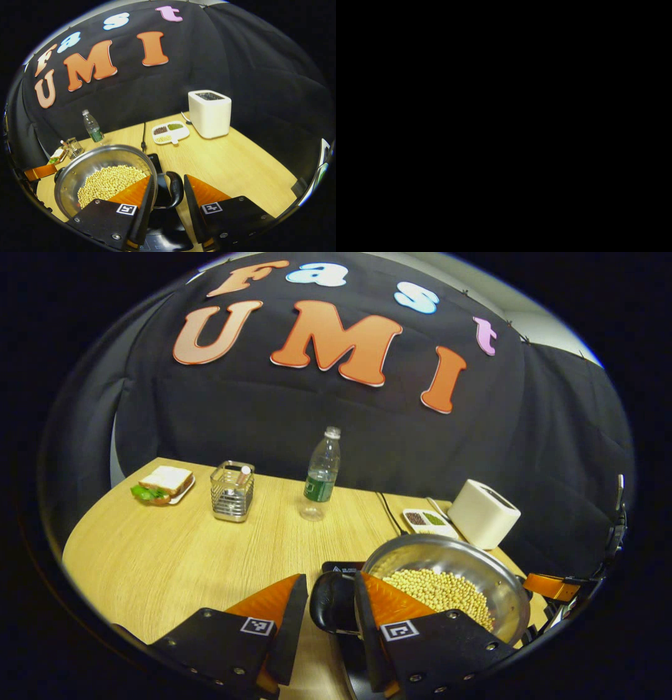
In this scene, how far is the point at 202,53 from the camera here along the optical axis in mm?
600

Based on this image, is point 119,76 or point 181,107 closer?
point 119,76

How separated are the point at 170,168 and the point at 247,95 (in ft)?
2.57

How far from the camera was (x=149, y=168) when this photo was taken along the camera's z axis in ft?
0.57

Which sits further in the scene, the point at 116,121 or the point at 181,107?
the point at 181,107

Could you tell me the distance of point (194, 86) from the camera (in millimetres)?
718

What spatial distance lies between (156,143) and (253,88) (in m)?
0.78

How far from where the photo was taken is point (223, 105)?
1.085ft

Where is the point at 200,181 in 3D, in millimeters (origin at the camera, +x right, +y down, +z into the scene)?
(41, 79, 121)

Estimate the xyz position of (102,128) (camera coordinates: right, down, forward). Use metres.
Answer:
(-0.466, 0.016, 0.696)

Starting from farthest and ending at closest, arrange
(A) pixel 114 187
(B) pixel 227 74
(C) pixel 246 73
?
(B) pixel 227 74
(C) pixel 246 73
(A) pixel 114 187

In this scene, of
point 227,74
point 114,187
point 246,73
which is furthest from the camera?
point 227,74

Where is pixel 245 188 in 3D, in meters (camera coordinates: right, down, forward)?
(0.201, 0.178, 0.188)

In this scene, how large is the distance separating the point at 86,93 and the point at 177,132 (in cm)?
62.5

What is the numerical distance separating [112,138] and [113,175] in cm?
40.0

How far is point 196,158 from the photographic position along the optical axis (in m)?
0.34

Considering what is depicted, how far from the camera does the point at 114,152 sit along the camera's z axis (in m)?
0.24

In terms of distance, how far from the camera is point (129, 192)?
0.314 feet

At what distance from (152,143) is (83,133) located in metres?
0.61

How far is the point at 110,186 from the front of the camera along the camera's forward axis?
181 mm

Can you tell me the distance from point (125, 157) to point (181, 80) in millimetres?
639

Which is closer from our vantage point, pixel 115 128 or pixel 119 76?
pixel 119 76

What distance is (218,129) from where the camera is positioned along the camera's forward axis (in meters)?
0.38
